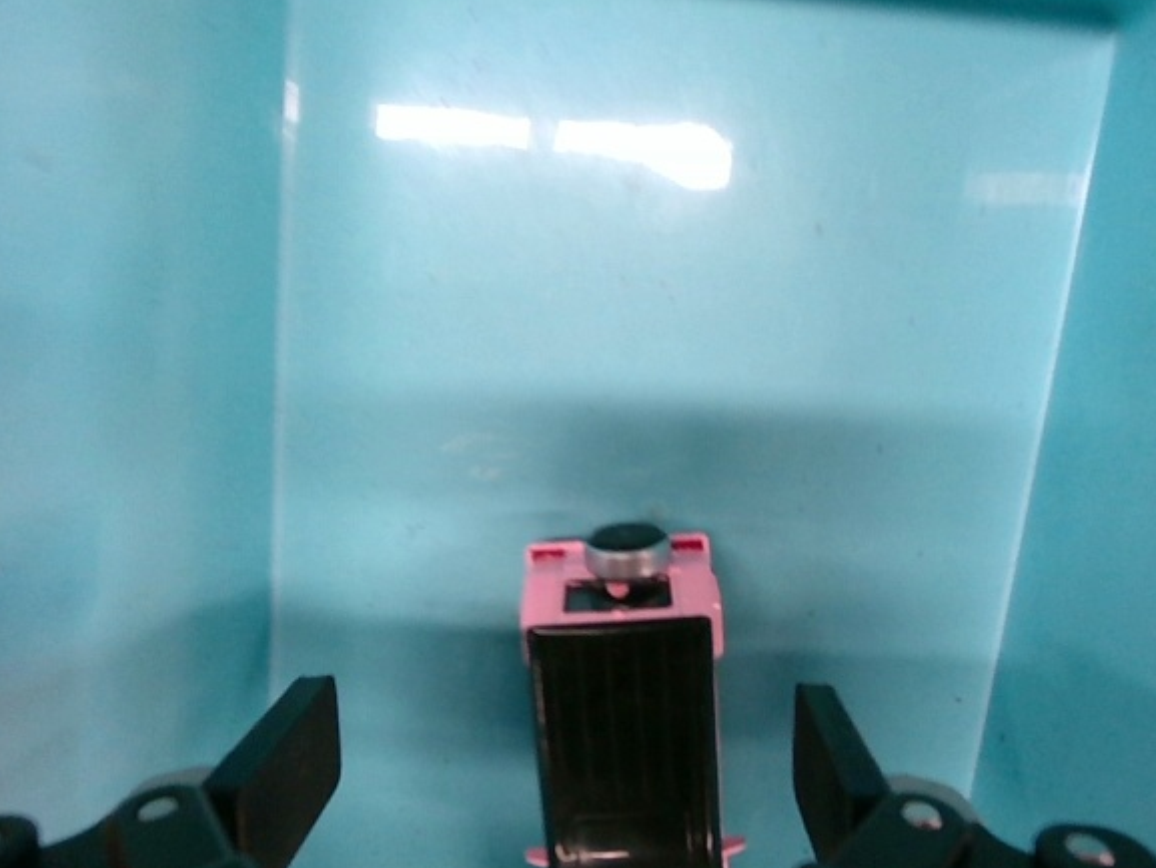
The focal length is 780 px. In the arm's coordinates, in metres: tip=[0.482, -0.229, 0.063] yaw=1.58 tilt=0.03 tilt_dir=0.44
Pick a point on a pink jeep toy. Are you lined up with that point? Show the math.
Pink jeep toy: pixel (624, 730)
Going straight down, the gripper lands at: (575, 671)
Error right in the picture: about 0.011 m
Error up in the picture: about -0.015 m
Picture right, in the arm's axes = (cos(yaw), sin(yaw)) = (cos(1.58), sin(1.58)) = (-0.009, 1.000)
Picture up, in the arm's axes = (-sin(yaw), cos(yaw)) = (-1.000, -0.009)
Move = error right * picture right + error up * picture up = 0.011 * (-0.009, 1.000) + (-0.015) * (-1.000, -0.009) = (0.015, 0.011) m
Target = tip + move = (0.482, -0.229) + (0.015, 0.011) = (0.497, -0.218) m
Distance to move = sqrt(0.015^2 + 0.011^2) = 0.019 m
Lined up (within 0.02 m)? 0.019 < 0.02, so yes
